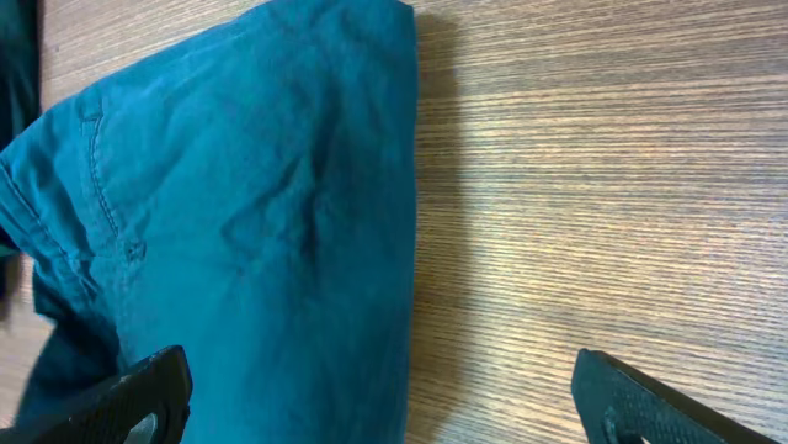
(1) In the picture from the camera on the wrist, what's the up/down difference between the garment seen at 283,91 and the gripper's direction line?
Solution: Up by 47 mm.
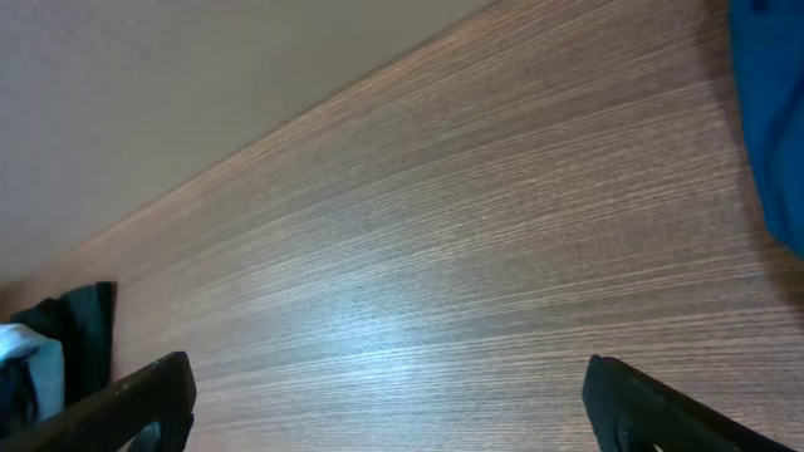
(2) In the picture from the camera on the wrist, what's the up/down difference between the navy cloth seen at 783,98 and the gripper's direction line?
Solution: Up by 46 mm.
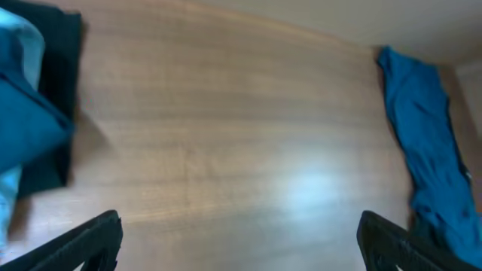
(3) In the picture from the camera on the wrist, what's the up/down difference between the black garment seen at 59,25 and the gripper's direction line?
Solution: Up by 62 mm.
